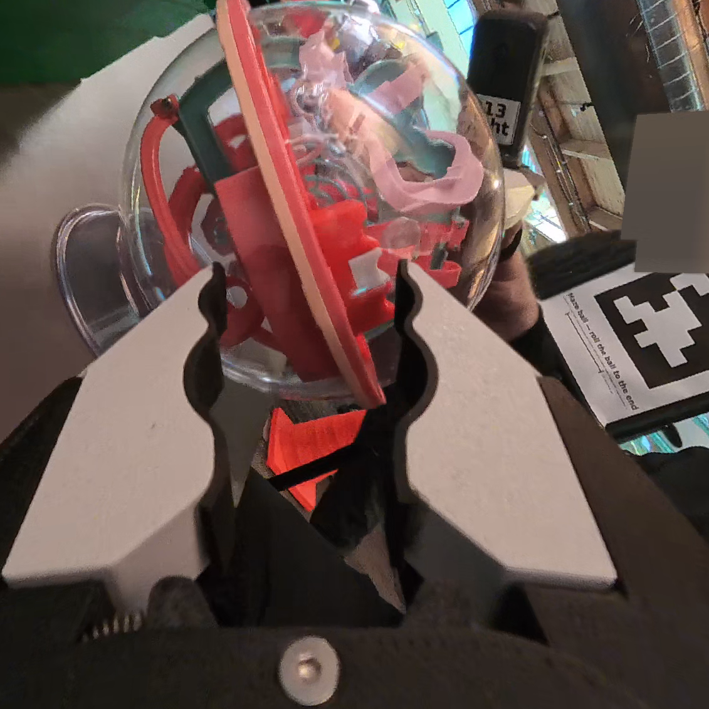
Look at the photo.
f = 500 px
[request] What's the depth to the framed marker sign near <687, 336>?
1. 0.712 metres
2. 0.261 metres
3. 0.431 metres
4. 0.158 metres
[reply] 1
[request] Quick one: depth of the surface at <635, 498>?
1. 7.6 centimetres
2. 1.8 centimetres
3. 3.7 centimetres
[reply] 1
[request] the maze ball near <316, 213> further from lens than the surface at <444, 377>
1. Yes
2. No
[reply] 1
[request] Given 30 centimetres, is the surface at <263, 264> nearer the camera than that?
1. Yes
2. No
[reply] 1
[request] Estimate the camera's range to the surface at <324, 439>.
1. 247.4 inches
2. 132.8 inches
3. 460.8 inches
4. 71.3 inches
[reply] 4
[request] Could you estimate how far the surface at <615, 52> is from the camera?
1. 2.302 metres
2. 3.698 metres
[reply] 2
